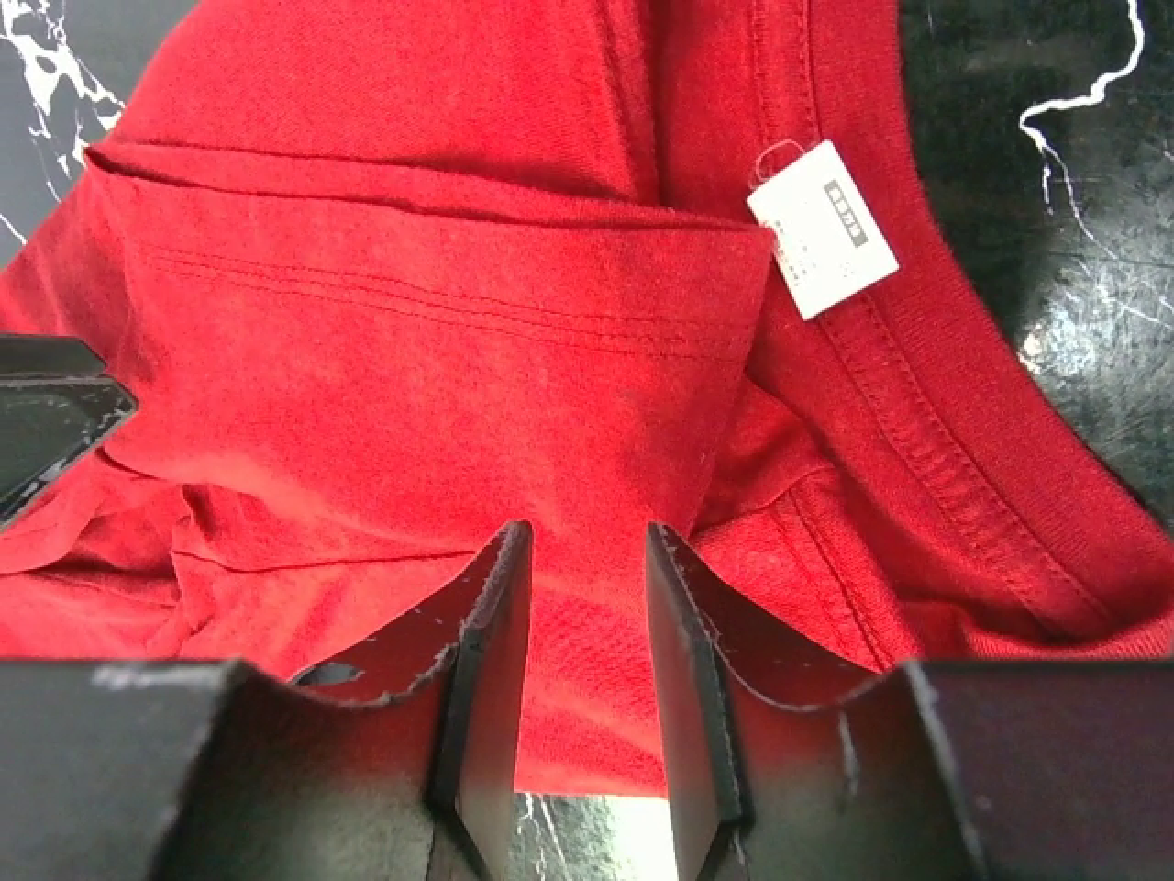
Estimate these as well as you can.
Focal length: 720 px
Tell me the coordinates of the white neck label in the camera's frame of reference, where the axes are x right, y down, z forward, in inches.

[1.7, -1.4, 5.1]

